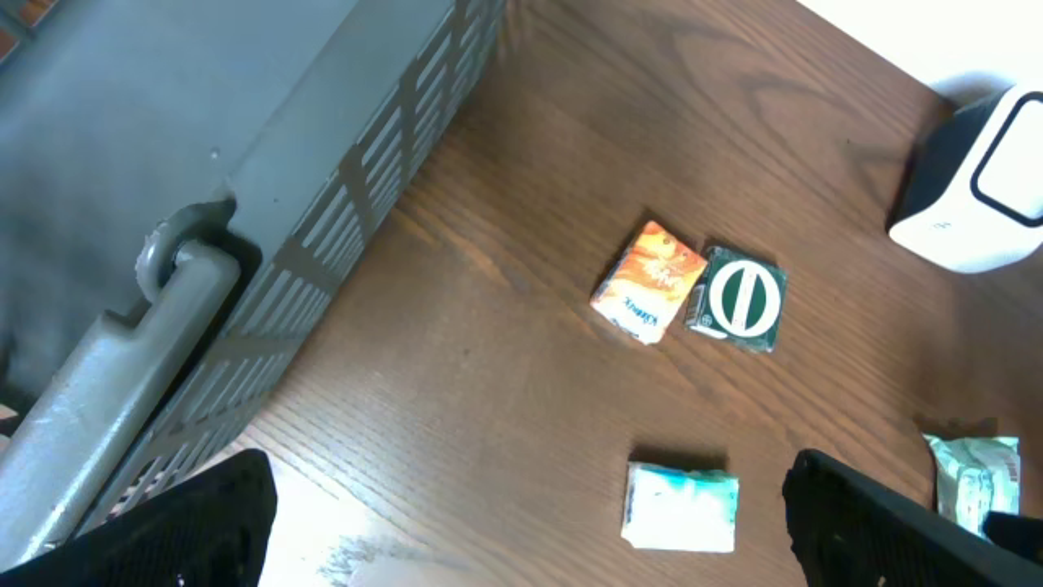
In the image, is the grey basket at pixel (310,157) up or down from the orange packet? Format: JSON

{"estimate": "up"}

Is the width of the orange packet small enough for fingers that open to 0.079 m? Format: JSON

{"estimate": true}

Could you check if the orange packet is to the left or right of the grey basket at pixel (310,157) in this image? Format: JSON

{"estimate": "right"}

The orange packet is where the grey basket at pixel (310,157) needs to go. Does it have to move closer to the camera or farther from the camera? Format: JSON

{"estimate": "farther"}

